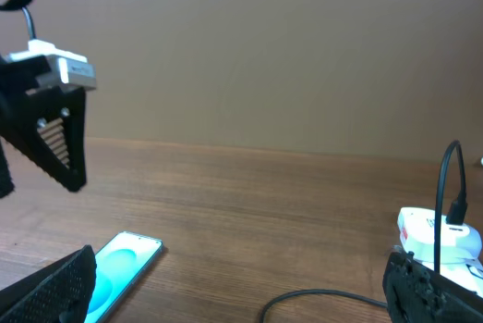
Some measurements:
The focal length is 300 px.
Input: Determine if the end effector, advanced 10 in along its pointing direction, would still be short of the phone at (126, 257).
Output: No.
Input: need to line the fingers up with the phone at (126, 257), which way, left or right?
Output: Left.
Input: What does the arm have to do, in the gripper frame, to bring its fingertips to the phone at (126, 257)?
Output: 5.4 in to the left, 7.2 in down and 7.7 in forward.
